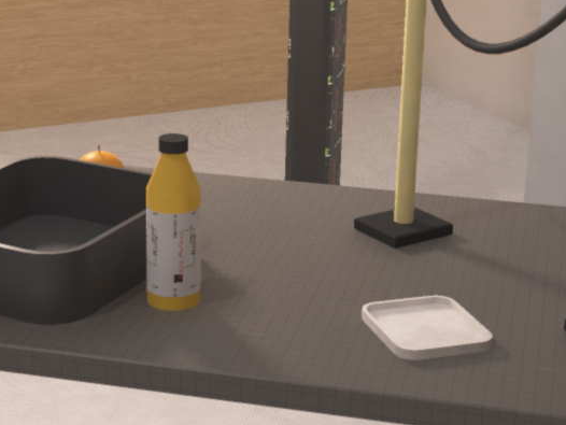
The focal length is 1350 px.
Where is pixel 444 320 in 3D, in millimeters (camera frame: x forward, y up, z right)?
(1380, -109, 164)

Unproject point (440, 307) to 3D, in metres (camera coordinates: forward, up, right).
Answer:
(1.411, -0.098, 0.163)

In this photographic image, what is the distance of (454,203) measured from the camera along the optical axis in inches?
67.91

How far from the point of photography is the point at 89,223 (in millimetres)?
1616

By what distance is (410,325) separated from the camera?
1366 mm

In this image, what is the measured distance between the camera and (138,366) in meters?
1.279

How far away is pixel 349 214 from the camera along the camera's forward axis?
1677mm

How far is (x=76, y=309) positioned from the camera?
1356mm

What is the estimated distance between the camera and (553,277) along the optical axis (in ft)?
4.936

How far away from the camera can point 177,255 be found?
137.0 cm

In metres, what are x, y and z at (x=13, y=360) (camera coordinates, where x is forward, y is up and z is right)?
(1.307, -0.144, -0.262)

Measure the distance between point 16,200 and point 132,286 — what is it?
0.821 feet

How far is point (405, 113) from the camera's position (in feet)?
5.132
